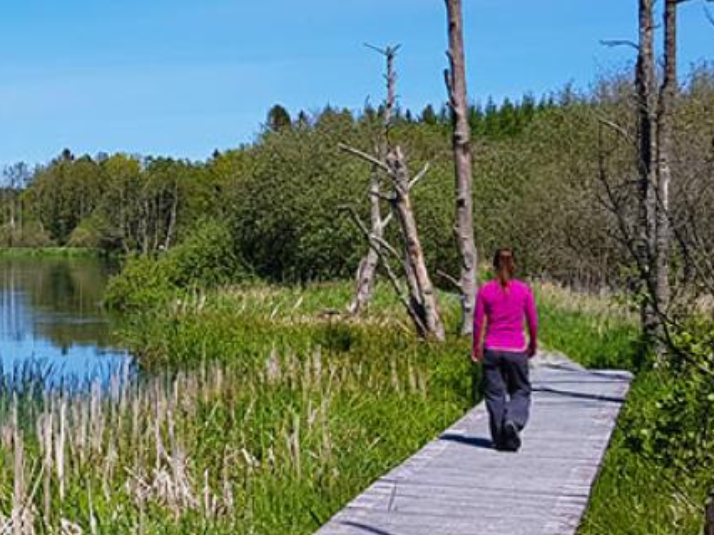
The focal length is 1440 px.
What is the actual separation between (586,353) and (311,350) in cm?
382

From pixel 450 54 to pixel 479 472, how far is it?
9.22 metres

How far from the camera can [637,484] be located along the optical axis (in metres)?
8.72

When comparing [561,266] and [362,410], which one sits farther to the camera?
[561,266]

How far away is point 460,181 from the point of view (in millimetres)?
16872

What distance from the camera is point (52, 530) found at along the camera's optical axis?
23.4ft

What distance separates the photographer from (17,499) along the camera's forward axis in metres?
6.87

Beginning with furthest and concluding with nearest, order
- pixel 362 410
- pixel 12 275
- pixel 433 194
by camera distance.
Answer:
pixel 12 275
pixel 433 194
pixel 362 410

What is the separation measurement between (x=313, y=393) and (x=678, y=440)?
6.68 m

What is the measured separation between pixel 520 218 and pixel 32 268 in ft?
130

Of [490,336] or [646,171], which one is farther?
[646,171]

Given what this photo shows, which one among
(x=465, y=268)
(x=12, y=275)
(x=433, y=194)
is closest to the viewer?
(x=465, y=268)

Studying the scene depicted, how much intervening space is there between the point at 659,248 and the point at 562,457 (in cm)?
837

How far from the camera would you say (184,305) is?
90.7 ft

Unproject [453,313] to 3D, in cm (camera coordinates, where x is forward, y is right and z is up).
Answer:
(2310, 145, -70)

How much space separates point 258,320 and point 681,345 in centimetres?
1700

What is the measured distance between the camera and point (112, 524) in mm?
6973

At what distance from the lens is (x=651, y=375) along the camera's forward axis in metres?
13.7

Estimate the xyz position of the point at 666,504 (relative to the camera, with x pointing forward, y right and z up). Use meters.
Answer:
(7.85, 1.54, -1.19)

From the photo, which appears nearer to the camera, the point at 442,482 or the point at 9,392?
the point at 442,482

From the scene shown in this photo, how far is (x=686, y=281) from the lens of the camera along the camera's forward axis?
7134mm

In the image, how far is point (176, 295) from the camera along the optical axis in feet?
107

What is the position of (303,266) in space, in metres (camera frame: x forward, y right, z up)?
(38.17, -1.42, 0.02)
